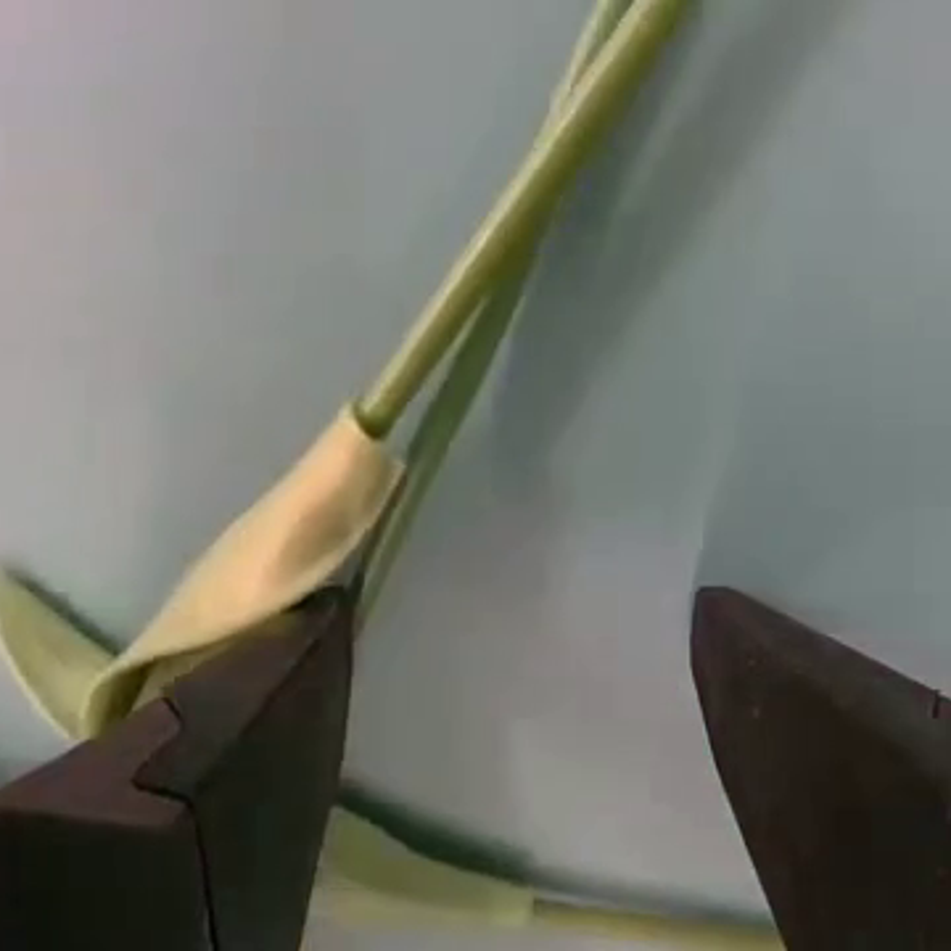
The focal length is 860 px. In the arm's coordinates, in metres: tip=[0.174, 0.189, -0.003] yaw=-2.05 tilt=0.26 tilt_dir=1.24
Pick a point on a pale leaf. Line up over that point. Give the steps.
Pale leaf: at (199, 622)
Spot straight below the gripper: (542, 608)
Offset right in the image: about -0.039 m
Offset up in the image: about 0.005 m
Image right, in the arm's axes = (cos(yaw), sin(yaw)) = (cos(-2.05), sin(-2.05)) = (-0.461, -0.887)
Image up, in the arm's axes = (-sin(yaw), cos(yaw)) = (0.887, -0.461)
Move = offset right * image right + offset up * image up = -0.039 * (-0.461, -0.887) + 0.005 * (0.887, -0.461) = (0.022, 0.032) m
New position = tip + move = (0.174, 0.189) + (0.022, 0.032) = (0.196, 0.221) m
Length of the move = sqrt(0.022^2 + 0.032^2) = 0.039 m
Lined up before the move (within 0.02 m)? 0.039 >= 0.02, so no
